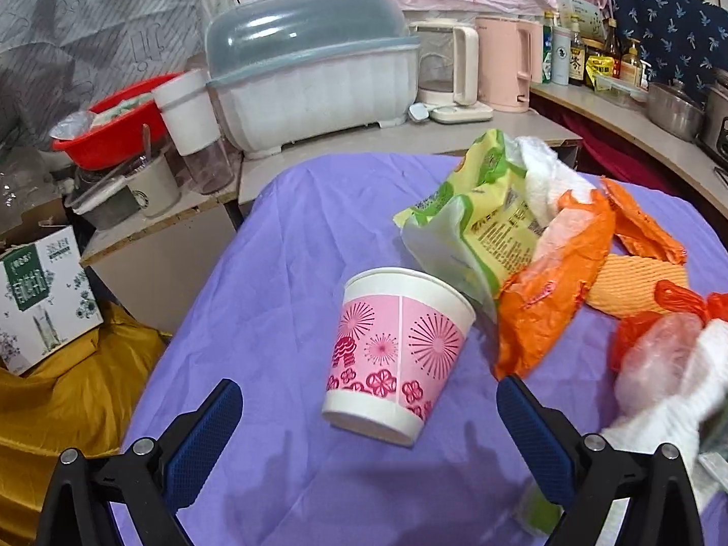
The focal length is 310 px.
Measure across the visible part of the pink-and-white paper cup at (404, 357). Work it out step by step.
True size ≈ 6.4 cm
Edges: (337, 337), (450, 372)
Apparent size = √((450 - 337)² + (372 - 337)²) = 118 px
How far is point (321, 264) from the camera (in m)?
0.267
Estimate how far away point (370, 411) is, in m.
0.133
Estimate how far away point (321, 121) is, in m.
0.508
